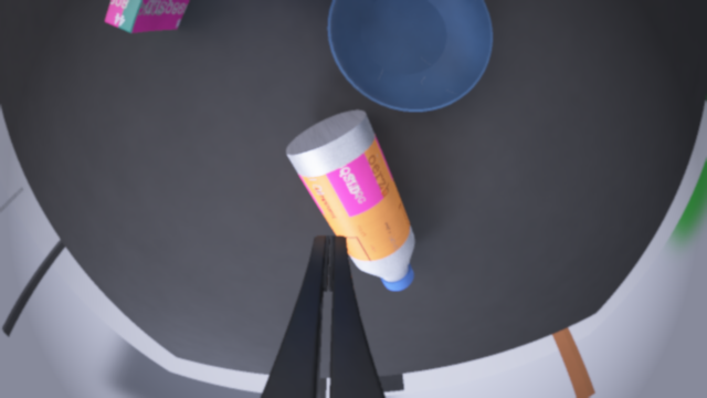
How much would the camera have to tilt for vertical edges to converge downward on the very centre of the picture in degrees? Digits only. 35
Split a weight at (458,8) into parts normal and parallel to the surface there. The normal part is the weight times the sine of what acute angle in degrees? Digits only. 41
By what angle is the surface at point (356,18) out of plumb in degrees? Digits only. 54
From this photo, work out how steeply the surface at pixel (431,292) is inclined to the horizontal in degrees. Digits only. 0
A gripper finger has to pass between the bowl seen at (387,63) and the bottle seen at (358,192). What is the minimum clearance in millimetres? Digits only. 10
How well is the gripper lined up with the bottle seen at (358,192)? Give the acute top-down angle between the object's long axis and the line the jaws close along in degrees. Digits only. 67
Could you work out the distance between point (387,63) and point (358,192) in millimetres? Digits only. 86
